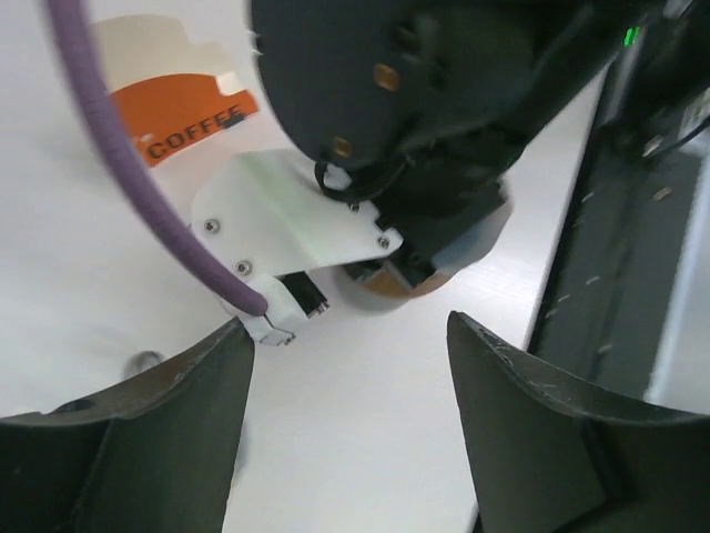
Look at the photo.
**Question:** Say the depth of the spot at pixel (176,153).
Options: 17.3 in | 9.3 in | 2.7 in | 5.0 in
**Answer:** 17.3 in

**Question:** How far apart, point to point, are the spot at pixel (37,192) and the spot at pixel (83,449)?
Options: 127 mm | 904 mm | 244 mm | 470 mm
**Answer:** 470 mm

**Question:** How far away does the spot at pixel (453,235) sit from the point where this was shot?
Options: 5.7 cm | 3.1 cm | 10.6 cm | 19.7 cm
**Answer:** 19.7 cm

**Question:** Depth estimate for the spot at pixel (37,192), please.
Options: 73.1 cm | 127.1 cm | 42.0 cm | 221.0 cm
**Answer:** 42.0 cm

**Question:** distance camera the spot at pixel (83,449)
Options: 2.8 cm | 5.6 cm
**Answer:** 5.6 cm

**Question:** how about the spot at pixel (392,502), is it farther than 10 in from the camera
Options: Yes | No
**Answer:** Yes

